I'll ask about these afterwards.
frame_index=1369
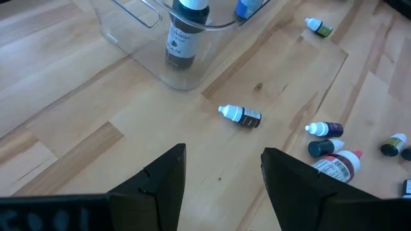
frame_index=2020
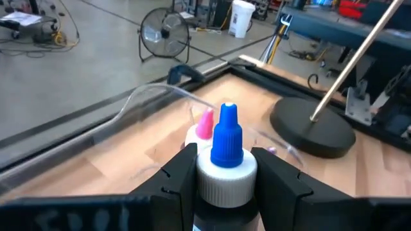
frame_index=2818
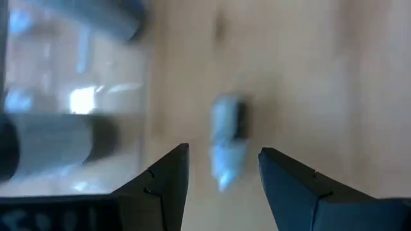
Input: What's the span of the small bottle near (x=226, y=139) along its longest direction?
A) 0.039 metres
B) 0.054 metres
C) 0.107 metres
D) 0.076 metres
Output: B
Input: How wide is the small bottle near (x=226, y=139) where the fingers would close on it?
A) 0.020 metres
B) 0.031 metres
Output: A
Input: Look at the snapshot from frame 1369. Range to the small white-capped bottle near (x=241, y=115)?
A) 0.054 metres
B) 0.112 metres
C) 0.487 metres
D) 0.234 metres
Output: D
